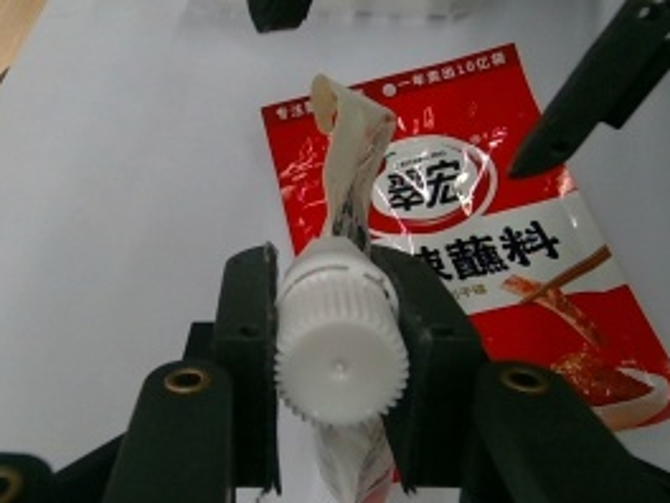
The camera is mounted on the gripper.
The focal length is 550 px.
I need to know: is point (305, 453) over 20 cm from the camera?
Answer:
yes
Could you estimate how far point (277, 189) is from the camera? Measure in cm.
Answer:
Around 33.4 cm.
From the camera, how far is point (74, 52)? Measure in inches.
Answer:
The camera is 15.8 in from point (74, 52).
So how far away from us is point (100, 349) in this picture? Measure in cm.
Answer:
The camera is 30.1 cm from point (100, 349).
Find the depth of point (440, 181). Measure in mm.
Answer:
Looks like 324 mm.
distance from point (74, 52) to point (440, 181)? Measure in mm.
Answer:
My estimate is 292 mm.
